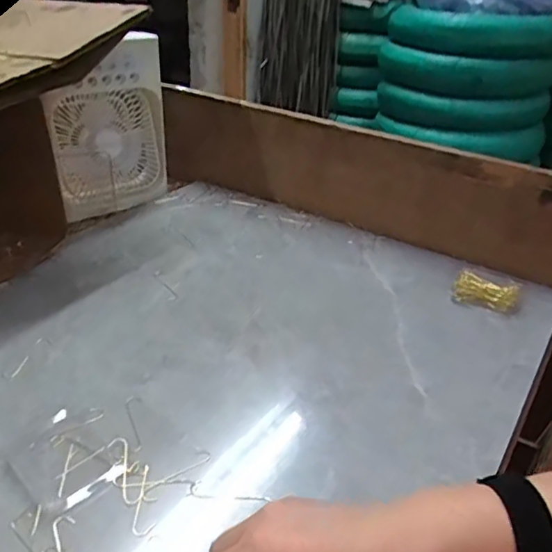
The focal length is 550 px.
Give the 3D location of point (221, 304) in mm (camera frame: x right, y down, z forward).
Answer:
(-63, 33, 644)

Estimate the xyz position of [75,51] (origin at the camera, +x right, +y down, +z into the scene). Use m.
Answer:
(-0.224, -0.251, 0.618)

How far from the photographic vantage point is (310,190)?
905mm

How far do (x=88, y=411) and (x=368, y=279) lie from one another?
38.0cm

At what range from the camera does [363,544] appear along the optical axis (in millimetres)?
273

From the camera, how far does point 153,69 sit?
848 millimetres

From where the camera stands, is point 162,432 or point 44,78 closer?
point 162,432

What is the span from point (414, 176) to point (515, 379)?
1.060ft

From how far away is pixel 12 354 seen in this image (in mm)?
554

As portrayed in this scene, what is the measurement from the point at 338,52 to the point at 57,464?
5.277 ft

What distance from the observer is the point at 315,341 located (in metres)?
0.590

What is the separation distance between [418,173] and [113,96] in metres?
0.462

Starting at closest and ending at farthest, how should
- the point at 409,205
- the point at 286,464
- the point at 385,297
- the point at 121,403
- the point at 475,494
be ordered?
the point at 475,494
the point at 286,464
the point at 121,403
the point at 385,297
the point at 409,205

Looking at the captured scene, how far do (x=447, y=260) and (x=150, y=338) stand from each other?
0.401m

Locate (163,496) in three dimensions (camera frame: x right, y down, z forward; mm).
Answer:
(-85, 166, 418)

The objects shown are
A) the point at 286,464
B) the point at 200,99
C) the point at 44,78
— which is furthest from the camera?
the point at 200,99

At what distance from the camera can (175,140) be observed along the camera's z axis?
3.189 ft

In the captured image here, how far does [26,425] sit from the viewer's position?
1.533 ft

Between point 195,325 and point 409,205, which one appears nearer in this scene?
point 195,325

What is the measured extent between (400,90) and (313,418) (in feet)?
3.938

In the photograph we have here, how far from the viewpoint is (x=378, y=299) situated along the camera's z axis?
0.672m

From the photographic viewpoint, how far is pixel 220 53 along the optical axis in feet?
5.796

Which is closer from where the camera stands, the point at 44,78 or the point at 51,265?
the point at 44,78
